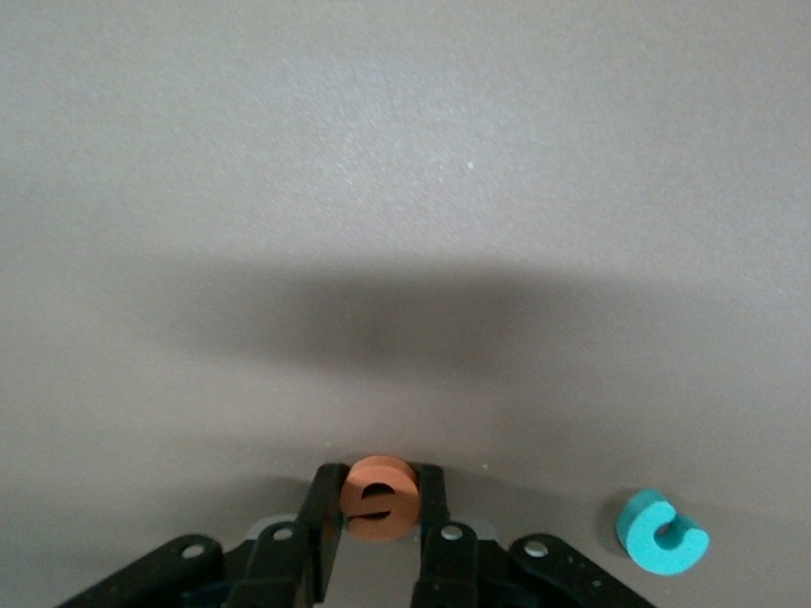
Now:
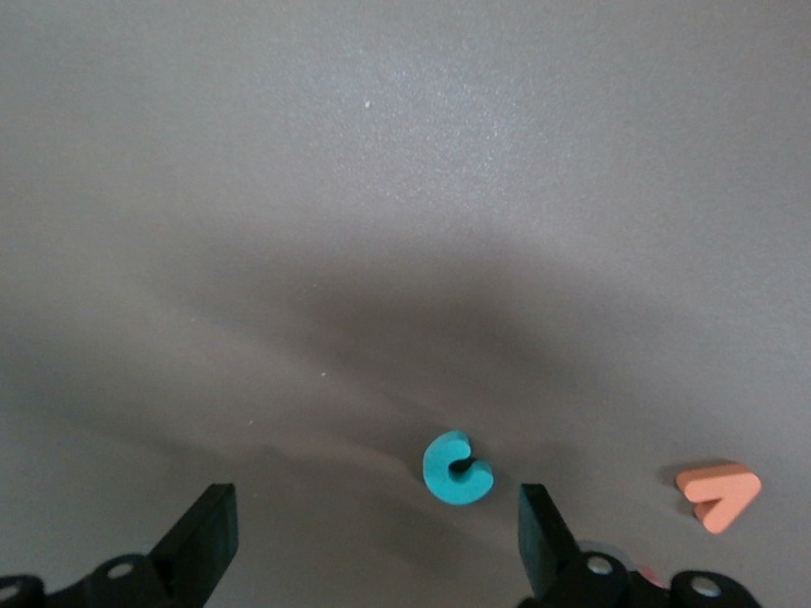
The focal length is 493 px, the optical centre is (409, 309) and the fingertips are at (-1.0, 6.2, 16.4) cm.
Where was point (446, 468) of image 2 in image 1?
[652, 535]
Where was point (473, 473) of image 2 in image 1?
[682, 534]
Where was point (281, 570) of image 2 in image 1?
out of view
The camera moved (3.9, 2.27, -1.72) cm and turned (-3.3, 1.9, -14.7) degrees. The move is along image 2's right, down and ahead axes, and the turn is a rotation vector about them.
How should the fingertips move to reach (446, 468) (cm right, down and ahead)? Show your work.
In image 1: (652, 535)
Lens distortion: small
With the camera's turn undone = (652, 535) rotated by (3.3, -1.9, 14.7) degrees = (567, 548)
Disparity in x = 567 - 446 = 121 px
Pixels from centre = 567 - 409 = 158 px
Depth = (focal length * move right - pixels from centre * move ahead) / disparity = (493 * 3.9 - 158 * (-1.72)) / 121 = (1922.7 - (-271.76)) / 121 = 2194.46 / 121 = 18.1 cm
Right of the camera = (x - centre x) * depth / focal length = (446 - 409) * 18.1 / 493 = 1.4 cm
Down from the camera = (y - centre y) * depth / focal length = (468 - 309) * 18.1 / 493 = 5.8 cm
From the fingertips = (right, down, depth) - fingertips = (1.4, 5.8, 18.1) - (-1.0, 6.2, 16.4) = (2.4, -0.4, 1.7) cm
Between the fingers? no
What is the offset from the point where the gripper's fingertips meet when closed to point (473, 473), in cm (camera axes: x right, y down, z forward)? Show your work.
In image 1: (682, 534)
Lens distortion: small
With the camera's turn undone = (682, 534) rotated by (3.3, -1.9, 14.7) degrees = (595, 554)
Disparity in x = 595 - 473 = 122 px
Pixels from centre = 595 - 409 = 186 px
Depth = (focal length * move right - pixels from centre * move ahead) / disparity = (493 * 3.9 - 186 * (-1.72)) / 122 = (1922.7 - (-319.92)) / 122 = 2242.62 / 122 = 18.4 cm
Right of the camera = (x - centre x) * depth / focal length = (473 - 409) * 18.4 / 493 = 2.4 cm
Down from the camera = (y - centre y) * depth / focal length = (473 - 309) * 18.4 / 493 = 6.1 cm
From the fingertips = (right, down, depth) - fingertips = (2.4, 6.1, 18.4) - (-1.0, 6.2, 16.4) = (3.4, -0.1, 2.0) cm
Between the fingers? no
